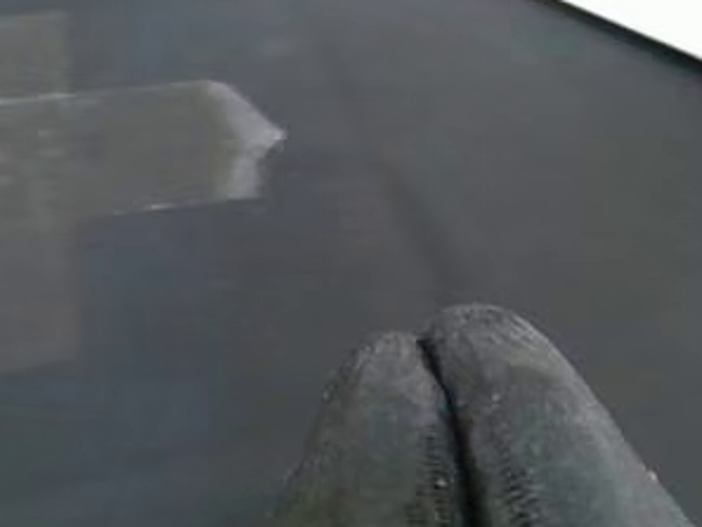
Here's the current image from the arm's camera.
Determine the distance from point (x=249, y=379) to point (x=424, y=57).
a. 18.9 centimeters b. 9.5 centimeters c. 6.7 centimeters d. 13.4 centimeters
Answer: d
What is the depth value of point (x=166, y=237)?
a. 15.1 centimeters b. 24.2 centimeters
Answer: b
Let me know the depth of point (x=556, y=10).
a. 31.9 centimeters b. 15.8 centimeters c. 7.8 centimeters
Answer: a
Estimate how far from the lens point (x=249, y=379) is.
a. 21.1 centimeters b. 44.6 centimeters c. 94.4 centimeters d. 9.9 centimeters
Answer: a
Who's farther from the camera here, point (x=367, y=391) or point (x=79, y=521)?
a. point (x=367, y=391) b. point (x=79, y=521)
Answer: b
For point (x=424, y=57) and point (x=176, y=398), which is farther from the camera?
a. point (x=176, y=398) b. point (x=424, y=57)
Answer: b
